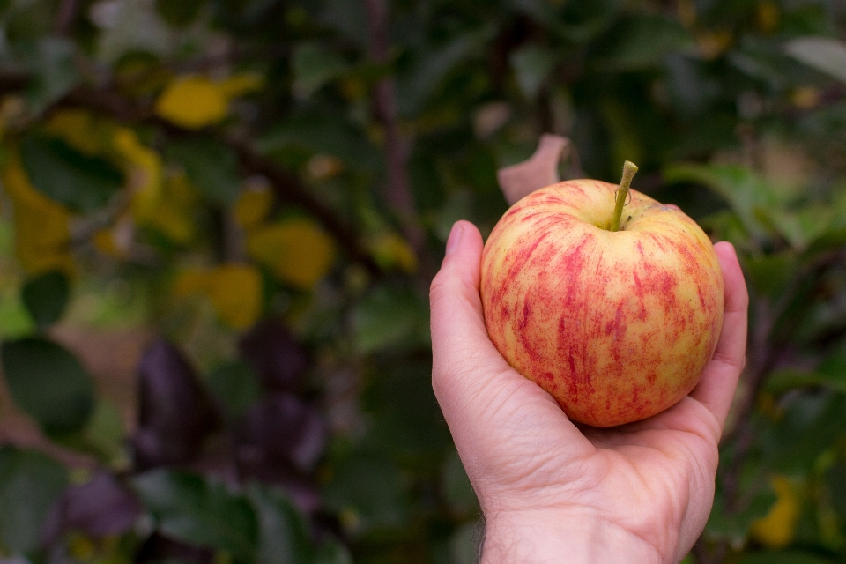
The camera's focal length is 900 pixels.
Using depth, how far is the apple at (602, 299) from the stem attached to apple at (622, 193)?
3.7 cm
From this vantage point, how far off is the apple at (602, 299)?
26.7 cm
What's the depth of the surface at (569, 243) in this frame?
27.4 cm
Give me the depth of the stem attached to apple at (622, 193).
28.1 cm
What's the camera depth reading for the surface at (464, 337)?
28.7 cm
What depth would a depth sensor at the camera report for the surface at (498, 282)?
28.5 cm
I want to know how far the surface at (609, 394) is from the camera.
27.9 cm
